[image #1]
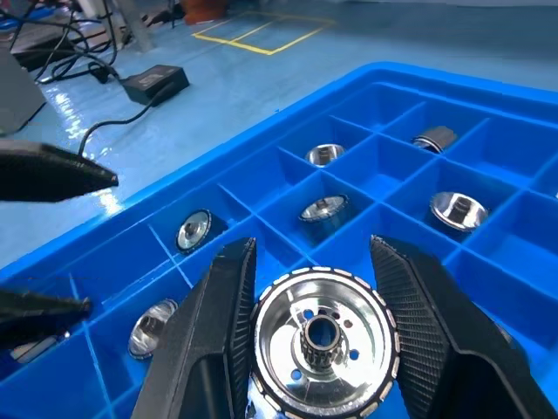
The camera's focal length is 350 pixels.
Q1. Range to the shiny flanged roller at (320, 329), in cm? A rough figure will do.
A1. about 8 cm

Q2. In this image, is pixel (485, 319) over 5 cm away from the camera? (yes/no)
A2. yes

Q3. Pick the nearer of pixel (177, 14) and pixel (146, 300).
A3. pixel (146, 300)

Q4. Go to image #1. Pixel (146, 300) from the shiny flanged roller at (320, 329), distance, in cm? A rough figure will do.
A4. about 13 cm

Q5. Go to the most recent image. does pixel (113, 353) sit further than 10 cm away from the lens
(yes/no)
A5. yes

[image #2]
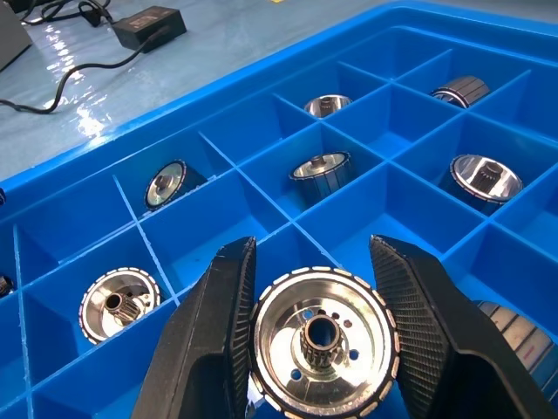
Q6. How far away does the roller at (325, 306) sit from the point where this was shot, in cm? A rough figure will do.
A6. about 9 cm

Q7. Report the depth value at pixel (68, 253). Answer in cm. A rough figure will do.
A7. about 20 cm

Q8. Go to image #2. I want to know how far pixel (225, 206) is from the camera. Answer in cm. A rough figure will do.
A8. about 18 cm

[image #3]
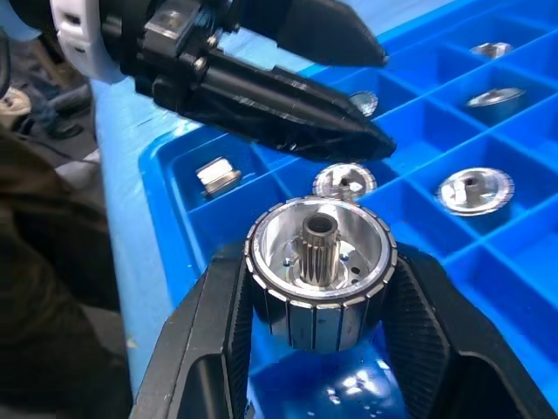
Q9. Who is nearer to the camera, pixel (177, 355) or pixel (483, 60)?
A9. pixel (177, 355)

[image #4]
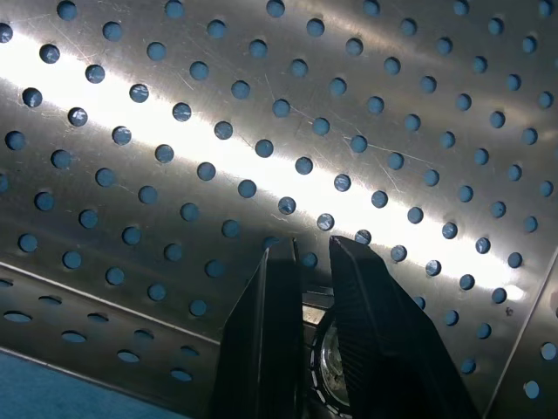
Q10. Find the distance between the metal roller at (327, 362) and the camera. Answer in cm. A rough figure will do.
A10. about 11 cm

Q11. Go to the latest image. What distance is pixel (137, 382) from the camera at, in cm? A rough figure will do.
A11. about 12 cm

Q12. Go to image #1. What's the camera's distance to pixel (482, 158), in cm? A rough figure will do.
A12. about 24 cm

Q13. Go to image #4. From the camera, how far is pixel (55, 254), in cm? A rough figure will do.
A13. about 12 cm

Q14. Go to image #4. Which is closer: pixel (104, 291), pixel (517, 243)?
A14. pixel (104, 291)

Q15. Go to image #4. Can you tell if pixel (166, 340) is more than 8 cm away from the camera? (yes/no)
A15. yes

